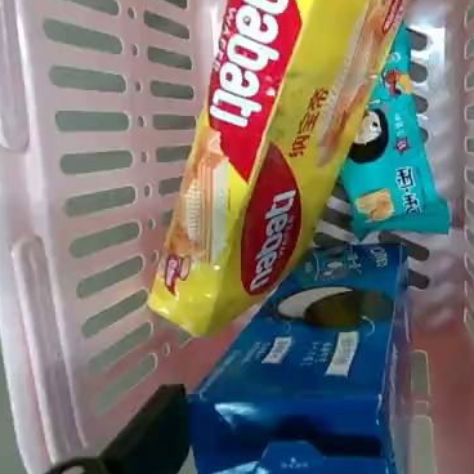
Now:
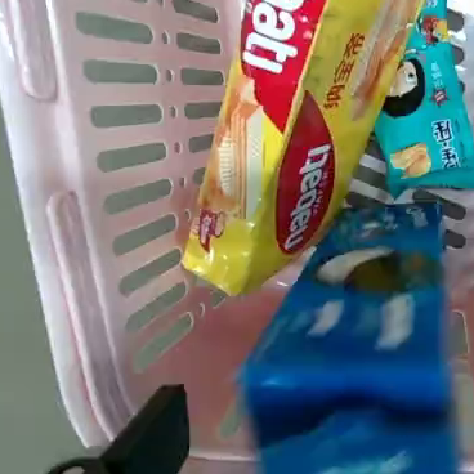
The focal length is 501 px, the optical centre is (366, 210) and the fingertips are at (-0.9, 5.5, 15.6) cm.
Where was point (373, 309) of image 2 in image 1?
[327, 341]
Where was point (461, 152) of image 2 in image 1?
[423, 198]
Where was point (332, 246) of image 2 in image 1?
[295, 283]
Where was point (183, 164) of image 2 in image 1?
[152, 206]
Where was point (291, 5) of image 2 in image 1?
[256, 66]
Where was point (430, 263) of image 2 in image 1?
[388, 300]
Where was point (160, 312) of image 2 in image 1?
[123, 353]
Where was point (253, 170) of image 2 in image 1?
[218, 216]
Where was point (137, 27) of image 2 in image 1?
[110, 77]
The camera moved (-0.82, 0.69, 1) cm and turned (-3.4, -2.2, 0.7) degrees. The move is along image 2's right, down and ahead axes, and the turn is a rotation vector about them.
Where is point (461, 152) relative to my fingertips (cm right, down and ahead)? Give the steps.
Match in image 1: (423, 198)
Lens distortion: small
With the camera's turn undone = (423, 198) rotated by (3.4, 2.2, -0.7) degrees = (442, 167)
Parallax in x = 442 - 461 = -19 px
Pixels from centre = 442 - 366 = 76 px
Depth = (focal length · move right - pixels from centre · move ahead) / parallax = (501 · (-0.82) - 76 · 1) / (-19) = (-410.82 - 76) / (-19) = -486.82 / (-19) = 25.6 cm
Right of the camera = (x - centre x) · depth / focal length = (461 - 366) · 25.6 / 501 = 4.9 cm
Down from the camera = (y - centre y) · depth / focal length = (152 - 210) · 25.6 / 501 = -3.0 cm
From the fingertips = (right, down, depth) - fingertips = (4.9, -3.0, 25.6) - (-0.9, 5.5, 15.6) = (5.8, -8.5, 10.0) cm
Between the fingers? no
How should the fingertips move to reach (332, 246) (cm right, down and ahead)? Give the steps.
Match in image 1: (295, 283)
Lens distortion: small
With the camera's turn undone = (295, 283) rotated by (3.4, 2.2, -0.7) degrees = (316, 253)
Parallax in x = 316 - 332 = -16 px
Pixels from centre = 316 - 366 = -50 px
Depth = (focal length · move right - pixels from centre · move ahead) / parallax = (501 · (-0.82) - (-50) · 1) / (-16) = (-410.82 - (-50)) / (-16) = -360.82 / (-16) = 22.6 cm
Right of the camera = (x - centre x) · depth / focal length = (332 - 366) · 22.6 / 501 = -1.5 cm
Down from the camera = (y - centre y) · depth / focal length = (246 - 210) · 22.6 / 501 = 1.6 cm
From the fingertips = (right, down, depth) - fingertips = (-1.5, 1.6, 22.6) - (-0.9, 5.5, 15.6) = (-0.6, -3.9, 7.0) cm
Between the fingers? no
